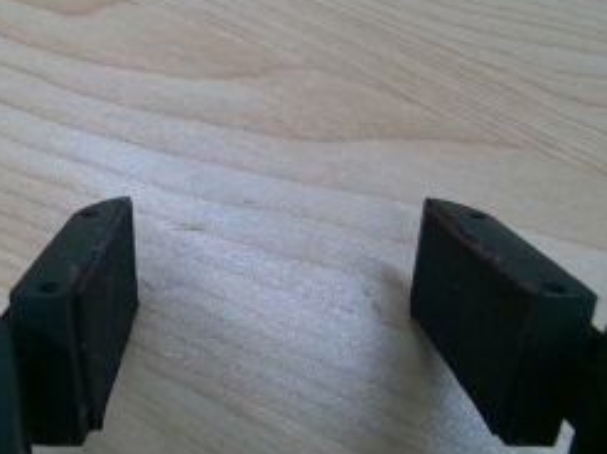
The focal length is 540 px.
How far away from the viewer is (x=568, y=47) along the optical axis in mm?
157

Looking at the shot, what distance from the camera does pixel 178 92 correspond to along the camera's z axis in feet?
0.442

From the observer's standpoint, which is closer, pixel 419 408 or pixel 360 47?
pixel 419 408

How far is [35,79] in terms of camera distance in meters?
0.131

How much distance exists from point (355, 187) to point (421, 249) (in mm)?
35

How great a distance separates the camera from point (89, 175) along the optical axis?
4.74 inches

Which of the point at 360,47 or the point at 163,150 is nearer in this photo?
the point at 163,150

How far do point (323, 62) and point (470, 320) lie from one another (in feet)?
0.285

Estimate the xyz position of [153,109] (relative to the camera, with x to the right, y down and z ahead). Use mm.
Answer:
(-38, -30, 131)

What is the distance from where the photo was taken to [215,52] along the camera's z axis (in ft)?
0.467

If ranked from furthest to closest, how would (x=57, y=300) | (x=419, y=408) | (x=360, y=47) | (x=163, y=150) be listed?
(x=360, y=47)
(x=163, y=150)
(x=419, y=408)
(x=57, y=300)

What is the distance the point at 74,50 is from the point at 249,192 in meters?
0.065

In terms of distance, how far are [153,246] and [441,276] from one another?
0.060 metres

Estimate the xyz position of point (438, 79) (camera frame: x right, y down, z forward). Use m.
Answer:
(0.035, -0.039, 0.146)

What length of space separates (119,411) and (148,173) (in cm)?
5.4

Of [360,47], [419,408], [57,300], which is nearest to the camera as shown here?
[57,300]

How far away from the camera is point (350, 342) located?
110 mm

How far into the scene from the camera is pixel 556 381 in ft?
0.243

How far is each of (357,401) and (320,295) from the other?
2.2 centimetres

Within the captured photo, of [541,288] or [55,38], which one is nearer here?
[541,288]

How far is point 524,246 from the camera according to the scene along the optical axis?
82mm

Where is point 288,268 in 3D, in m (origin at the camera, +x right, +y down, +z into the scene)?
(-0.004, 0.009, 0.116)

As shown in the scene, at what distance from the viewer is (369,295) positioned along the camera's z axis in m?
0.115
